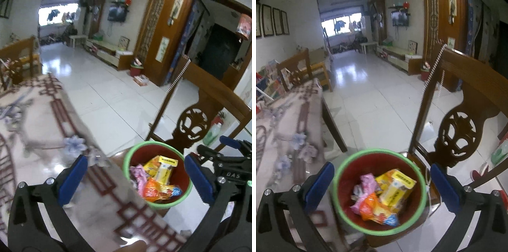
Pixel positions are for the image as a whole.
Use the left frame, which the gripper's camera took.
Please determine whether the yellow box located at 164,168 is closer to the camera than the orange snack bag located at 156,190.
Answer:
no
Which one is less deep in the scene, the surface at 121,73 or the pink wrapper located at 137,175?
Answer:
pink wrapper located at 137,175
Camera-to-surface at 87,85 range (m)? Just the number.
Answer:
1.797
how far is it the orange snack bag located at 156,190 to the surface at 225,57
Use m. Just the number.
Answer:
3.948
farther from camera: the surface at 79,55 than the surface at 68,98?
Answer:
yes
